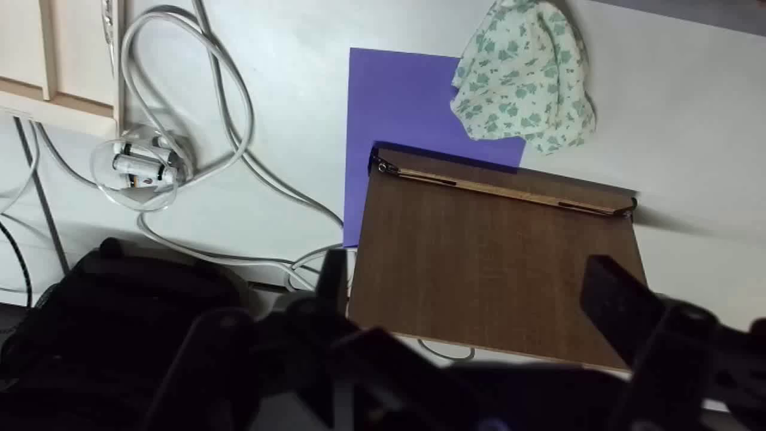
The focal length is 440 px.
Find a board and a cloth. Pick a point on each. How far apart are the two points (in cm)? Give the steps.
Board: at (491, 245), depth: about 59.6 cm
Cloth: at (523, 77), depth: about 54.8 cm
Offset across the image: about 21.5 cm
Depth offset = 59.6 - 54.8 = 4.8 cm
Total distance = sqrt(offset across the image^2 + depth offset^2) = sqrt(21.5^2 + 4.8^2) = 22.0 cm
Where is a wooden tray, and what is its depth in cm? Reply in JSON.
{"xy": [66, 111], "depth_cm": 61.3}
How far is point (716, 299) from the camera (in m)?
0.809
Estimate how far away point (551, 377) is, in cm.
9.4
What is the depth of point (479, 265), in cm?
57.6
